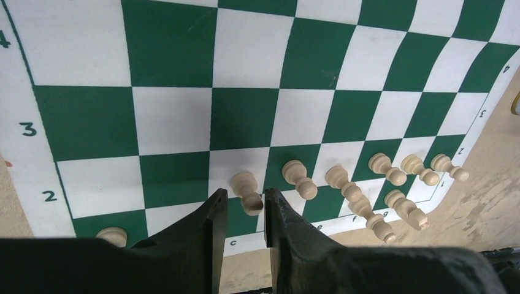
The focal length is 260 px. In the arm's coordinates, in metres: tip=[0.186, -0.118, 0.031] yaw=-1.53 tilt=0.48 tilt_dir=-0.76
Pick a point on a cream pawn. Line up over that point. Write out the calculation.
Cream pawn: at (247, 191)
Going straight down, the gripper lands at: (242, 179)
Error right in the image ≈ 0.002 m
Error up in the image ≈ -0.006 m
Image right, in the arm's axes = (cos(yaw), sin(yaw)) = (cos(-1.53), sin(-1.53)) = (0.041, -0.999)
Image up, in the arm's axes = (-sin(yaw), cos(yaw)) = (0.999, 0.041)
Move = error right × image right + error up × image up = 0.002 × (0.041, -0.999) + (-0.006) × (0.999, 0.041) = (-0.006, -0.002) m
Target = tip + move = (0.186, -0.118) + (-0.006, -0.002) = (0.180, -0.120) m
Length of the move = √((-0.006)² + (-0.002)²) = 0.006 m
Already lined up (within 0.02 m)? 0.006 < 0.02, so yes
